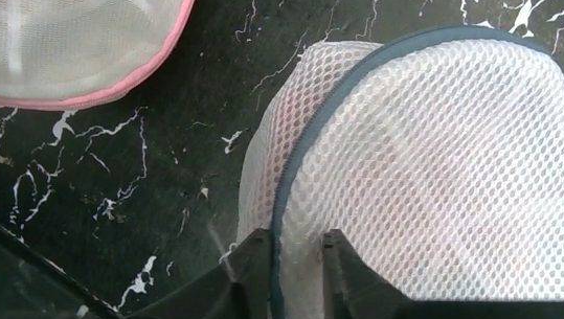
### Does the camera see point 556,209 from a shorter distance than point 75,204? (yes/no)
yes

### Which is at a greater distance from the camera, point 377,242 or point 227,14? Reply in plain English.
Checking point 377,242 against point 227,14, the farther from the camera turns out to be point 227,14.

### Pick the nearer of point 491,254 and point 47,33. Reply in plain English.
When point 491,254 and point 47,33 are compared by distance to the camera, the closer is point 491,254.

### What is the Euclidean distance between point 491,254 and point 75,204? I need it in centimeters. Reply in plain English.
Point 75,204 lies at a distance from point 491,254 of about 24.3 centimeters.

### Estimate how far from the lens point 382,147 is. I need it in centimeters. Reply in plain English.
In this image, the depth of point 382,147 is roughly 15.4 centimeters.

### what is distance between point 556,209 and point 377,242
I need it in centimeters. Reply in plain English.
Measured point to point, point 556,209 and point 377,242 are 7.8 centimeters apart.

### Not the pixel distance, the real one: how far is point 47,33 from point 227,14? I need it in centimeters. Reply in plain English.
Measured in 3D, the distance from point 47,33 to point 227,14 is 10.7 centimeters.

